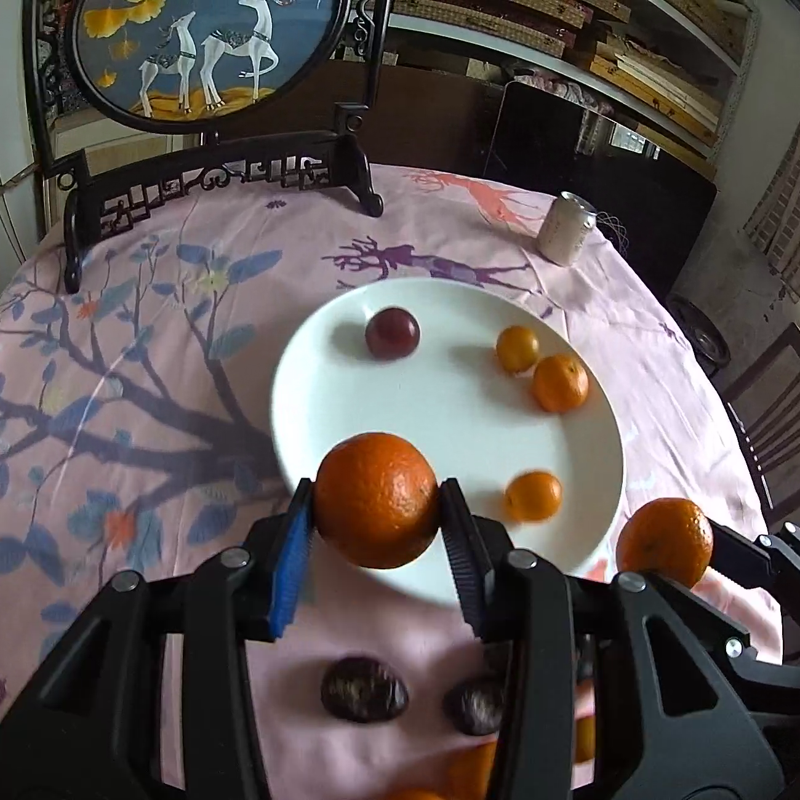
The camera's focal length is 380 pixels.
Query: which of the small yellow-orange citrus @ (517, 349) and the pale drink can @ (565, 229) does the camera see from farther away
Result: pale drink can
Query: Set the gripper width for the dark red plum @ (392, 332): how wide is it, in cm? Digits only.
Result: 3.9
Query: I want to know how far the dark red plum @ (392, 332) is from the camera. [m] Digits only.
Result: 0.267
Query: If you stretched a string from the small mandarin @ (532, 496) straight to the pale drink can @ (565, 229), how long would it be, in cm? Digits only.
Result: 36.6
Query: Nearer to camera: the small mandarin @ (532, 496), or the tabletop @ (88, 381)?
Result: small mandarin
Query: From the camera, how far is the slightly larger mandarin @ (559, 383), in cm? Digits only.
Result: 26.1
